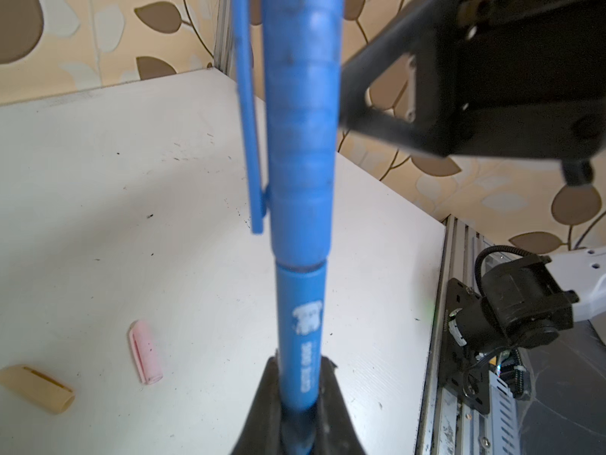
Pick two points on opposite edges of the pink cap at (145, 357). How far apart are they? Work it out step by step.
True size: about 5.9 cm
Edges: (135, 321), (153, 383)
Size in pixels = sqrt((153 - 135)^2 + (383 - 321)^2) = 65 px
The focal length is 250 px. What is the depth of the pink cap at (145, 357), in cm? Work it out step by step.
Depth = focal length * true size / size in pixels = 250 * 5.9 / 65 = 22.7 cm
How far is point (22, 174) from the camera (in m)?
0.322
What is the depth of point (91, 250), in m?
0.293
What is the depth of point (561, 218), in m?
0.532
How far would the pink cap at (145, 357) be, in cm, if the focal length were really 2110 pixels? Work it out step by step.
Depth = focal length * true size / size in pixels = 2110 * 5.9 / 65 = 191.5 cm
